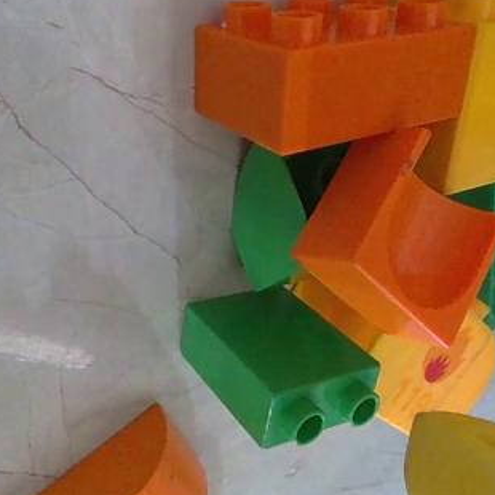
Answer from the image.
**Question:** If the fingers spread to 4 in, is the green brick at (x=285, y=371) too wide for them?
(a) No (b) Yes
**Answer:** a

**Question:** I need the image direction: is the orange long brick at (x=313, y=75) up or down from the green brick at (x=285, y=371) in this shot?
(a) up (b) down
**Answer:** a

